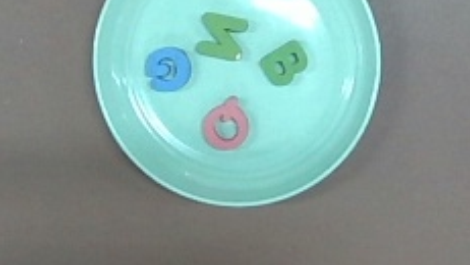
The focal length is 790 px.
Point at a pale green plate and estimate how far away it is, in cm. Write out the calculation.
Position in the image: (239, 47)
Edges: (94, 62), (379, 62)
Size in pixels = 379 - 94 = 285 px
Real size ≈ 19.8 cm
Distance from the camera = focal length * real size / size in pixels = 790 * 19.8 / 285 = 54.9 cm
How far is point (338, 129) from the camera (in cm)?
55.9
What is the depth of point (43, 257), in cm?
59.1
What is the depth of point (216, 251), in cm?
58.8
